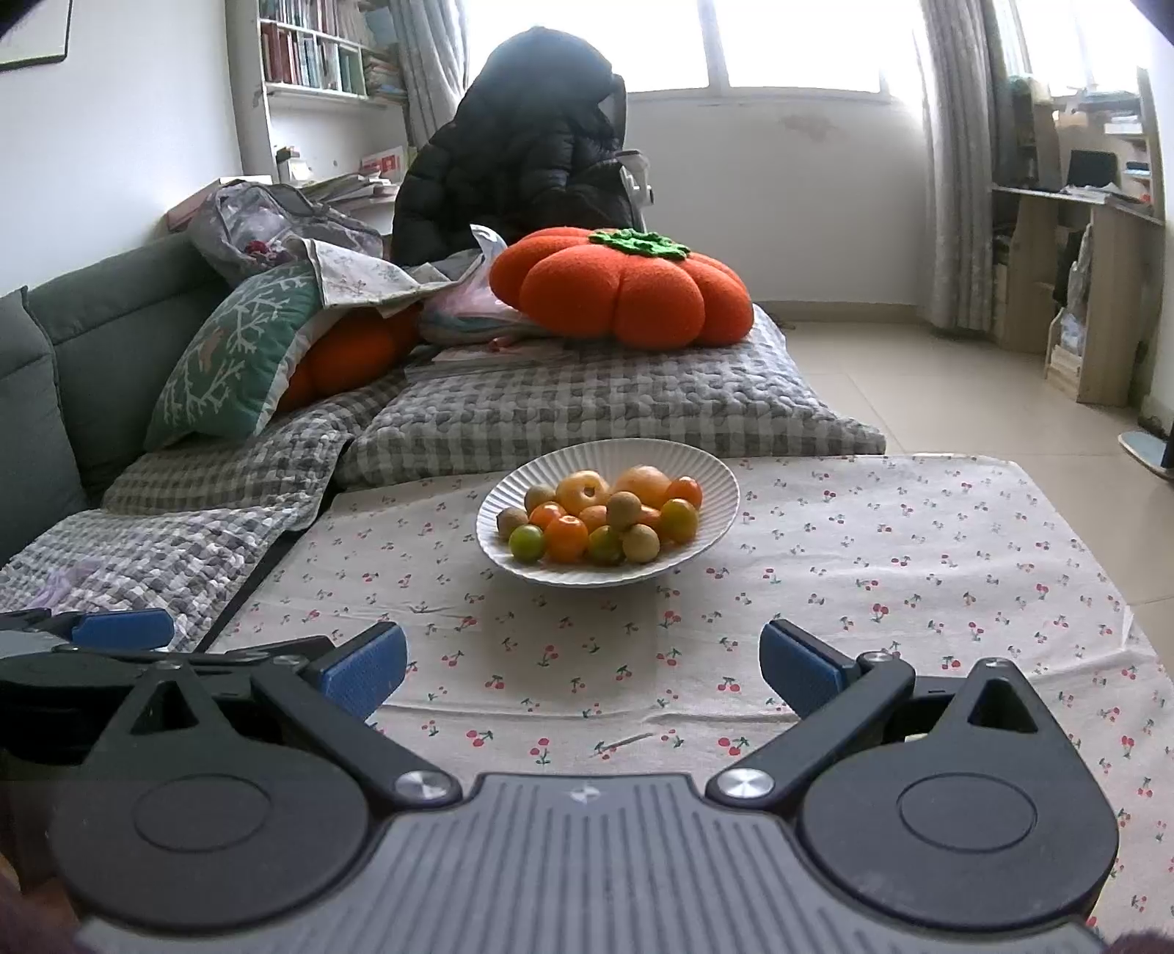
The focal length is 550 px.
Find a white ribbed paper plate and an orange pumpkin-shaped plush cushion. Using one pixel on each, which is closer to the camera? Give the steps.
White ribbed paper plate: pixel (703, 461), depth ≈ 47.8 cm
Orange pumpkin-shaped plush cushion: pixel (633, 286), depth ≈ 62.3 cm
Compare the depths: 47.8 < 62.3
Closer to the camera: white ribbed paper plate
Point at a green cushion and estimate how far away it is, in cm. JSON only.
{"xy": [226, 385], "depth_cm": 60.4}
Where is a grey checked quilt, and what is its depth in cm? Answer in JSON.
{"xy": [743, 398], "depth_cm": 55.4}
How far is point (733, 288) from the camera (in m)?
0.669
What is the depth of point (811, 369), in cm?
180.4
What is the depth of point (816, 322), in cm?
228.0
